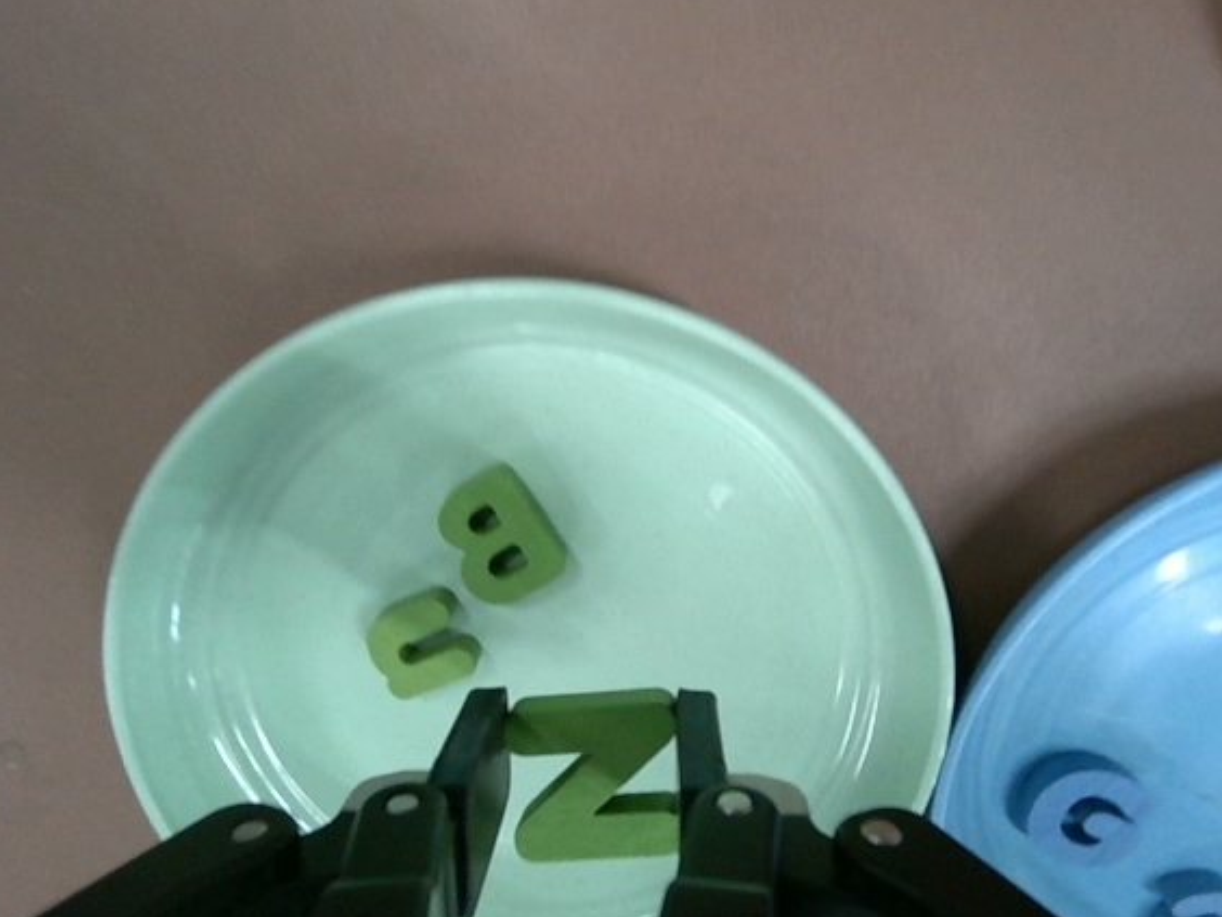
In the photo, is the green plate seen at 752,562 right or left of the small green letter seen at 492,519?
Right
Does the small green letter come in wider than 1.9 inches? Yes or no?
No
